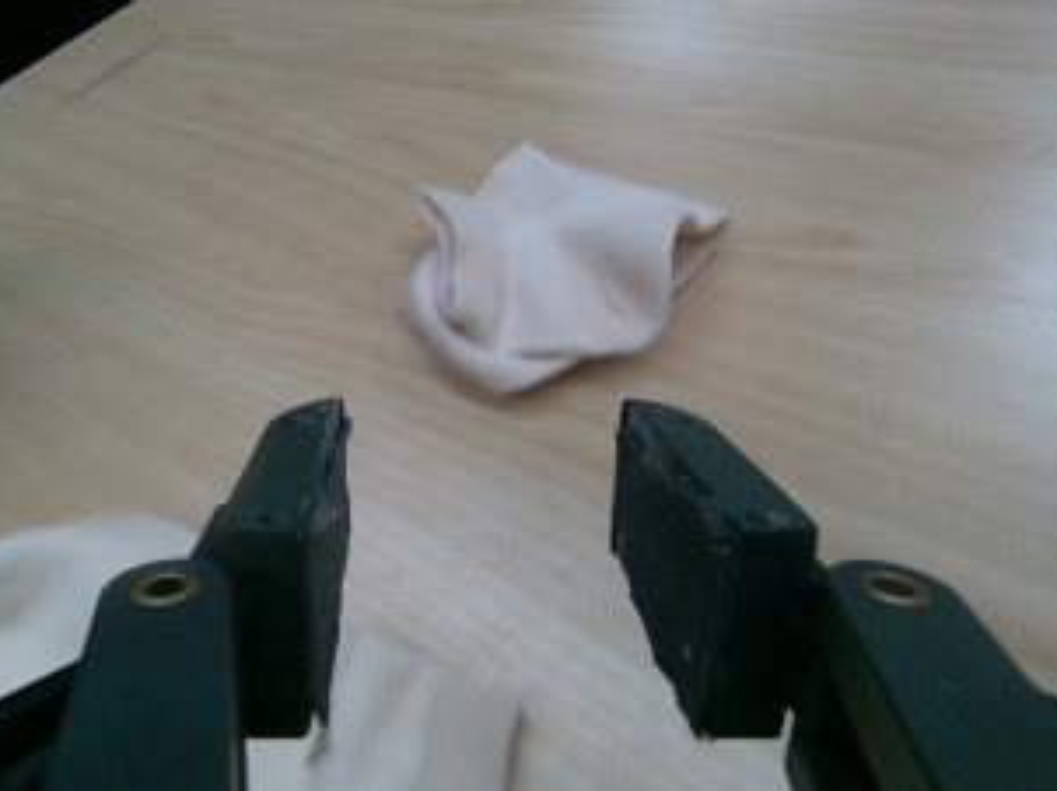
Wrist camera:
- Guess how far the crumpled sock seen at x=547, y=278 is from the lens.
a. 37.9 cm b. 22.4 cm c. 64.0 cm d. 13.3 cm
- b
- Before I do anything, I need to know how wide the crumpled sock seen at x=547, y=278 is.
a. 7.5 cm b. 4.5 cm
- a
